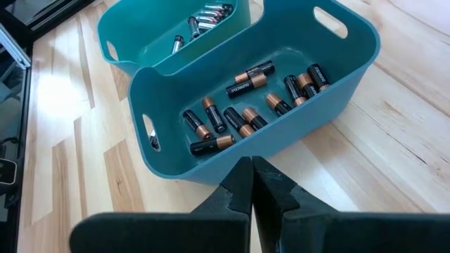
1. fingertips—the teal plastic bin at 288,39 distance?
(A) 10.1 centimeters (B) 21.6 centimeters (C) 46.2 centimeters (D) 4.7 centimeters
B
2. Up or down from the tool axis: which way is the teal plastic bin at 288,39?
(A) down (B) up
B
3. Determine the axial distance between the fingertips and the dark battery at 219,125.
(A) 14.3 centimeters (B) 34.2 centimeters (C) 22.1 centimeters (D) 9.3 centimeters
A
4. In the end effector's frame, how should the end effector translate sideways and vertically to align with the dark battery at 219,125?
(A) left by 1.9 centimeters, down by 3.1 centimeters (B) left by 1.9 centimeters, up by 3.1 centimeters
A
